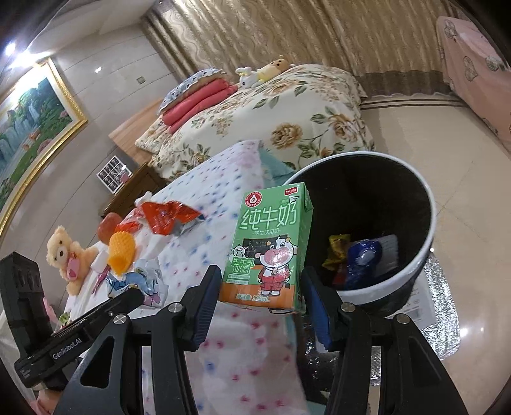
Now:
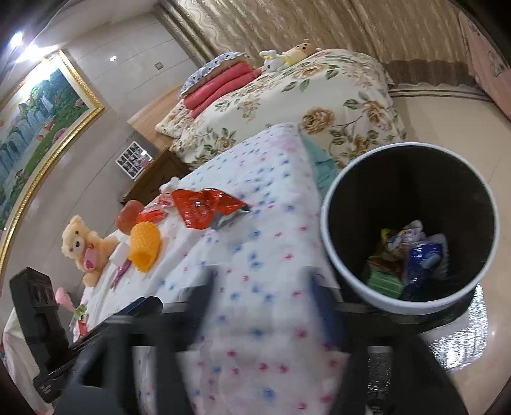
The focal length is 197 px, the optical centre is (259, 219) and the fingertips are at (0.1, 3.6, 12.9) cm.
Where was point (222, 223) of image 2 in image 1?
[183, 231]
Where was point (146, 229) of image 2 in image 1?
[122, 237]
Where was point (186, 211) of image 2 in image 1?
[153, 220]
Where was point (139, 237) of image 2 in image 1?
[116, 244]
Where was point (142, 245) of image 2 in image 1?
[119, 251]
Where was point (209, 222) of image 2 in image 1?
[171, 229]
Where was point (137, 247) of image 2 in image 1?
[115, 253]
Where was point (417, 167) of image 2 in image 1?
[361, 174]
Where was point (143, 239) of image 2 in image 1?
[119, 246]
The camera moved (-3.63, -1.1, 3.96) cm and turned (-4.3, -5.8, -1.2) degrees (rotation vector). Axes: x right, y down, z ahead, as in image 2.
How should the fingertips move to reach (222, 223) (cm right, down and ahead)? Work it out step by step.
Same point in image 1: (183, 231)
Lens distortion: too large to triangulate
Depth ~ 24.6 cm
Right of the camera = (x - centre x) * depth / focal length = (222 - 259) * 24.6 / 197 = -4.6 cm
Down from the camera = (y - centre y) * depth / focal length = (223 - 219) * 24.6 / 197 = 0.5 cm
From the fingertips = (right, down, depth) - fingertips = (-4.6, 0.5, 24.6) - (0.1, 3.6, 12.9) = (-4.7, -3.1, 11.7) cm
If I closed now, would that point be between the fingertips? no
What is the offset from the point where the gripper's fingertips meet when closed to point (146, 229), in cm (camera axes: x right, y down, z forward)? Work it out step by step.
Same point in image 1: (122, 237)
Lens distortion: too large to triangulate
Depth ~ 29.3 cm
Right of the camera ~ -19.1 cm
Down from the camera ~ 1.7 cm
From the fingertips = (right, down, depth) - fingertips = (-19.1, 1.7, 29.3) - (0.1, 3.6, 12.9) = (-19.2, -1.9, 16.4) cm
If I closed now, would that point be between the fingertips? no
